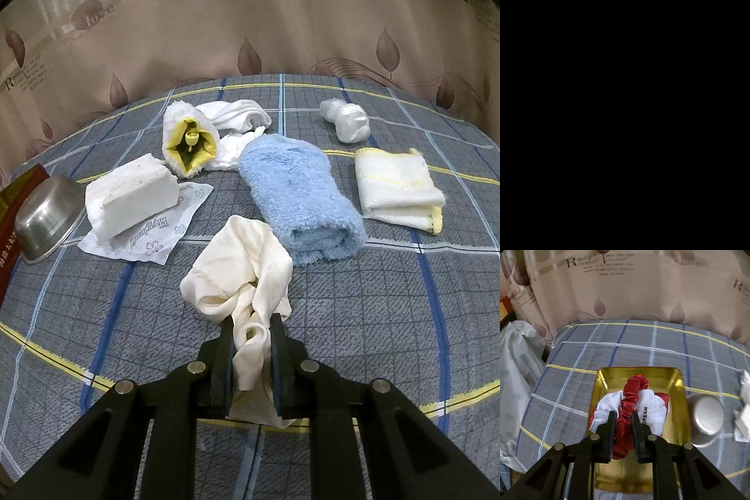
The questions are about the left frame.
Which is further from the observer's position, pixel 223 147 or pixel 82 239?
pixel 223 147

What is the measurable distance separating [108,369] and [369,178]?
22.1 centimetres

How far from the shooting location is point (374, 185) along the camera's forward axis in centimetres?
15.2

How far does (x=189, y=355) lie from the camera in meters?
0.116

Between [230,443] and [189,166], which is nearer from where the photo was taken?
[230,443]

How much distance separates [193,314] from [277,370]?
0.070m

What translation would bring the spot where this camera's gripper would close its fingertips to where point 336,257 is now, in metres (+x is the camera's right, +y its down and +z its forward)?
(0.051, -0.037, 0.011)

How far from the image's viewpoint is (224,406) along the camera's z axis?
0.061 meters

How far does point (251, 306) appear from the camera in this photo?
0.345ft

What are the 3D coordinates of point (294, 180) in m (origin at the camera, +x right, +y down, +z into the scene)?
(0.028, -0.044, 0.145)

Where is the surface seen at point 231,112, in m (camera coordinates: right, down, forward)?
(-0.020, -0.143, 0.216)

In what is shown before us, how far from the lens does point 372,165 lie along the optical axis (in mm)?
161

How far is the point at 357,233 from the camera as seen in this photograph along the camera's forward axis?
0.399 feet

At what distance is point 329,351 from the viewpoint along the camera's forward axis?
11.0 centimetres

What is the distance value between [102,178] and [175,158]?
6.8cm

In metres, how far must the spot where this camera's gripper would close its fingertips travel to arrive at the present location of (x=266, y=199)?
0.072

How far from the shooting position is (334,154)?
0.682ft

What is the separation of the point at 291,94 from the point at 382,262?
1.011 feet

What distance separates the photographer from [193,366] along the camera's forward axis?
0.251 feet

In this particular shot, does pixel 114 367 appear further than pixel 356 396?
Yes

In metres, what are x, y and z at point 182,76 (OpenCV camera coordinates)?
(-0.132, -0.343, 0.360)

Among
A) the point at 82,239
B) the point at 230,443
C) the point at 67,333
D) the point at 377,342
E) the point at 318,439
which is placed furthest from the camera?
the point at 82,239

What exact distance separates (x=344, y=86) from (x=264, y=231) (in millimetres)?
380

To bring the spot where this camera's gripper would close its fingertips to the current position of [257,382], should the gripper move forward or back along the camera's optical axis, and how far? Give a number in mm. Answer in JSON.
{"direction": "back", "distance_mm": 44}

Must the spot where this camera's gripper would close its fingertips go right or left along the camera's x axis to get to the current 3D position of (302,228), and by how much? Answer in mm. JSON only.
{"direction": "right", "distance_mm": 24}

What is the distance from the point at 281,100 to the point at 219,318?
325 mm

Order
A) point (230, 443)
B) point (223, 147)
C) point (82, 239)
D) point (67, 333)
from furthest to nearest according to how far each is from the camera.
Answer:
point (223, 147) > point (82, 239) > point (67, 333) > point (230, 443)
